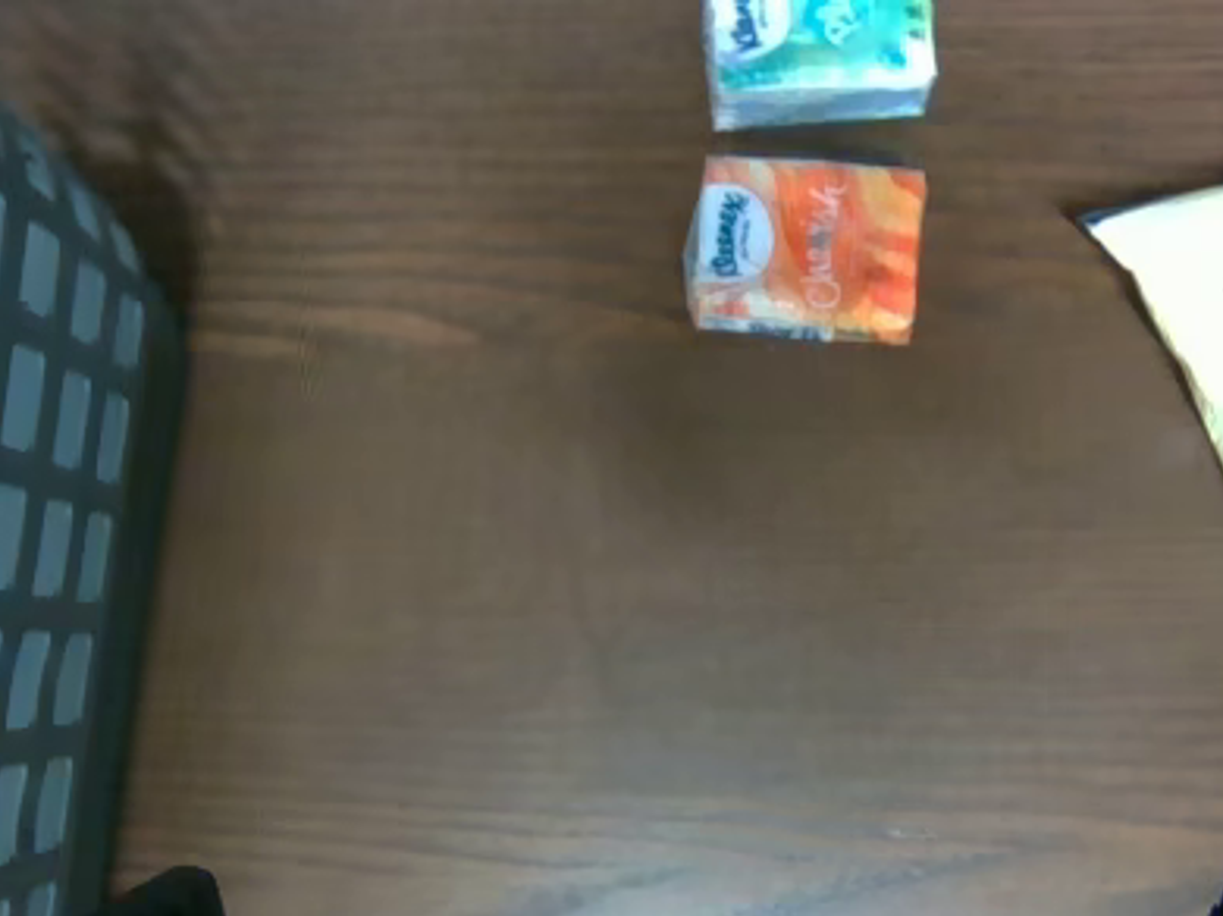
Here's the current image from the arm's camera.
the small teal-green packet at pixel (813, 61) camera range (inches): 13.1
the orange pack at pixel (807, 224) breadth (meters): 0.072
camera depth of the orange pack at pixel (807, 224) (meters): 0.328
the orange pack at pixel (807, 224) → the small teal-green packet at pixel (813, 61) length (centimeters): 5.6
